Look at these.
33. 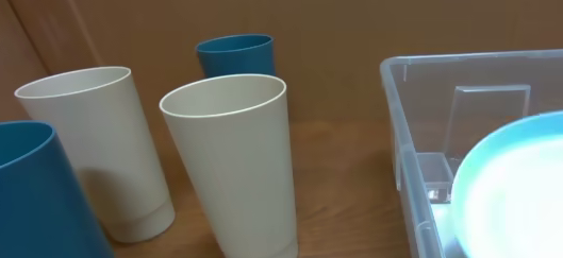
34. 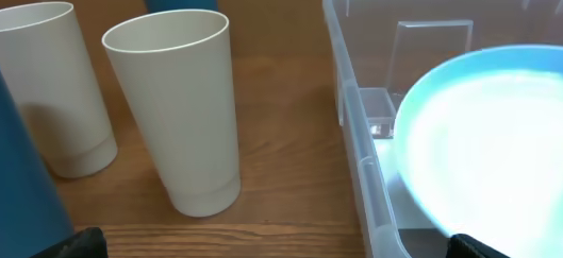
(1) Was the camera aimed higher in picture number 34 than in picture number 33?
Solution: No.
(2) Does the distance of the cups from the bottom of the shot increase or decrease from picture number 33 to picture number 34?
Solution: Increase.
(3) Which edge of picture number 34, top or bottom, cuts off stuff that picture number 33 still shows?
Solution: Top.
